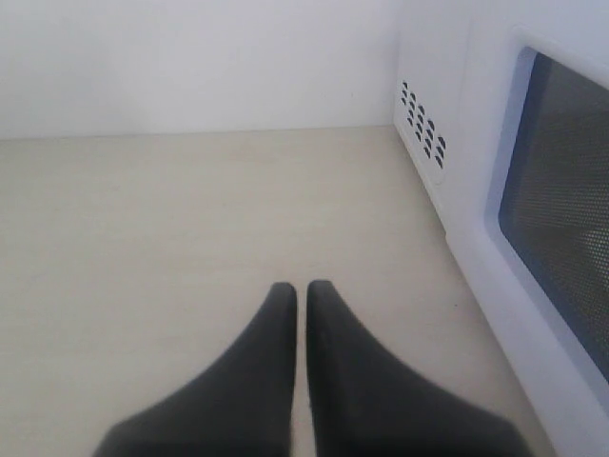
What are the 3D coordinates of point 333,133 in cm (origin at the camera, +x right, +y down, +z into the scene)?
(4.1, -9.8, 62.5)

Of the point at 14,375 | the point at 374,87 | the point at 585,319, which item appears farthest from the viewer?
the point at 374,87

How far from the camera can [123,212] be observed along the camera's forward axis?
0.468 meters

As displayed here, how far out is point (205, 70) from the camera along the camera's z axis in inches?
22.75

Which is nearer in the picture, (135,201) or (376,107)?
(135,201)

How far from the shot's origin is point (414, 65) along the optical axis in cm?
51.3

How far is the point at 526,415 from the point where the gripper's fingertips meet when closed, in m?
0.219

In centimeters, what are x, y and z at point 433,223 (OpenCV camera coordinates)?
(12.3, 1.5, 44.1)

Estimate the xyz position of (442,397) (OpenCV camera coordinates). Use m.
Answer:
(0.019, 0.026, 0.066)

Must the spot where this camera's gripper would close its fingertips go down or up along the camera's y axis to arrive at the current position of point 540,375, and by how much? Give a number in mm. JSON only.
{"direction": "down", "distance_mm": 59}

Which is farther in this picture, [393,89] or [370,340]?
[393,89]

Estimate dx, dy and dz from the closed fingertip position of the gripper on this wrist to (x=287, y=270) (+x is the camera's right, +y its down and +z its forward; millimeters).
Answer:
(-14, 21, 268)

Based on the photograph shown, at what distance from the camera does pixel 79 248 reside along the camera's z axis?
0.418 m

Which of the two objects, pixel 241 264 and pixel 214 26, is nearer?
pixel 241 264

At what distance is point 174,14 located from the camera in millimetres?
537

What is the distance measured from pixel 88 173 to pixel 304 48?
0.291 m

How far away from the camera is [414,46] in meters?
0.513

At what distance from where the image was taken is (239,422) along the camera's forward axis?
5.6 cm

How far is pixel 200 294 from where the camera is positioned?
0.365 m

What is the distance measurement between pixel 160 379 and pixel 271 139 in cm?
37.3

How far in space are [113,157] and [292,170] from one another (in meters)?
0.222

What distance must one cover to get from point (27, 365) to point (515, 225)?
0.331 meters

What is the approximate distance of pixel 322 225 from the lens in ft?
1.451

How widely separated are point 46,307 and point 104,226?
0.109 metres

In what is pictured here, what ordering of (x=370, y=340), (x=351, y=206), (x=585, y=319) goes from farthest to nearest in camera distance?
(x=351, y=206) → (x=585, y=319) → (x=370, y=340)

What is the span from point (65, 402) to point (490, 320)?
0.277 m

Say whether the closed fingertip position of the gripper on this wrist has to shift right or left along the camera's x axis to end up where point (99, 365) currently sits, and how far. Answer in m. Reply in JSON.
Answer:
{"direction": "left", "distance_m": 0.135}
